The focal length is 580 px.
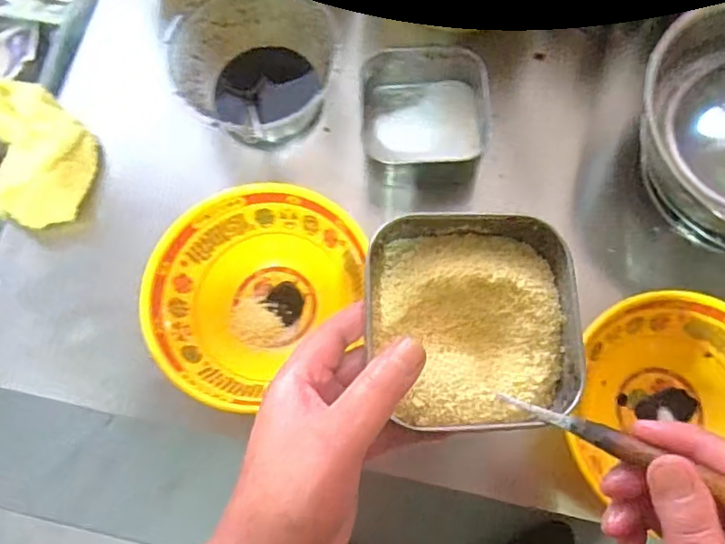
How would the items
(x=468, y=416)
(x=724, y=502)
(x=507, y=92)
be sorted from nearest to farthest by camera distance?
(x=724, y=502)
(x=468, y=416)
(x=507, y=92)

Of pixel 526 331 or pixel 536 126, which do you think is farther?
pixel 536 126

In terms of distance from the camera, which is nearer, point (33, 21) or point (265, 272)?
point (265, 272)

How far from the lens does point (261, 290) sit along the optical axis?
500mm

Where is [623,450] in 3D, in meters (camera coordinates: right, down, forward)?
(0.116, 0.079, 0.250)

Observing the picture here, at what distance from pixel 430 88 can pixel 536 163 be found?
0.203m

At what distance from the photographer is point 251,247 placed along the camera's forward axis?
49.3cm

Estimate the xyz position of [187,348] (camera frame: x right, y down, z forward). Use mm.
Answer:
(-133, 58, 453)

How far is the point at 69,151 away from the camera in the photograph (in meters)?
0.532

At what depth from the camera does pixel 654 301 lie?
42.2cm

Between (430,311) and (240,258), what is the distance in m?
0.229

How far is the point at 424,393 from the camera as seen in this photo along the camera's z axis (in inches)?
11.43

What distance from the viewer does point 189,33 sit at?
523 millimetres

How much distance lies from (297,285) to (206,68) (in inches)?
8.69

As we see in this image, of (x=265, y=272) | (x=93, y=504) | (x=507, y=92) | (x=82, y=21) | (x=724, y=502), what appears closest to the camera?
(x=724, y=502)

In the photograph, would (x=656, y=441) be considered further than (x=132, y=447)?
No

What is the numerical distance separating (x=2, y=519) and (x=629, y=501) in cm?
134.2

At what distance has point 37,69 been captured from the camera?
1.939ft

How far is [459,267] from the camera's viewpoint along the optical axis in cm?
30.5

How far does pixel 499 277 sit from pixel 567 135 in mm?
424

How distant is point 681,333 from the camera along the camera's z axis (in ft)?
1.448

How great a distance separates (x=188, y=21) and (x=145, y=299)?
251 mm

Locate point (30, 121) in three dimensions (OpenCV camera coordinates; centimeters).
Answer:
(-29.3, -13.3, 53.5)
